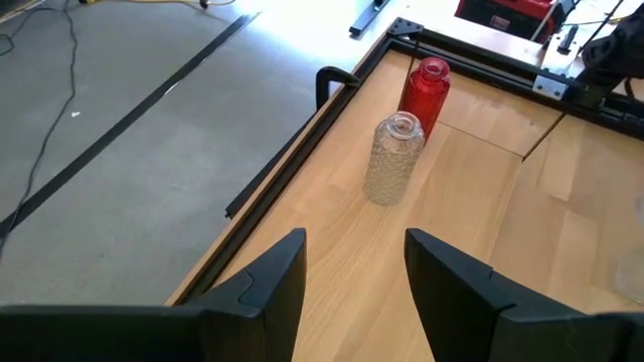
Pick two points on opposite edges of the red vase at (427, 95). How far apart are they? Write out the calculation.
True size ≈ 5.0 cm
Edges: (405, 85), (442, 102)
Size in the image = sqrt((442 - 405)^2 + (102 - 85)^2) = 41 px
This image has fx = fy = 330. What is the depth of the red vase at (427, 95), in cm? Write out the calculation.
Depth = focal length * true size / size in the image = 330 * 5.0 / 41 = 40.2 cm
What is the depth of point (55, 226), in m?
1.367
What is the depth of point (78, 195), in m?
1.446
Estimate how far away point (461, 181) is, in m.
0.456
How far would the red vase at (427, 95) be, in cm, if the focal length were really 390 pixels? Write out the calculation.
Depth = focal length * true size / size in the image = 390 * 5.0 / 41 = 47.6 cm
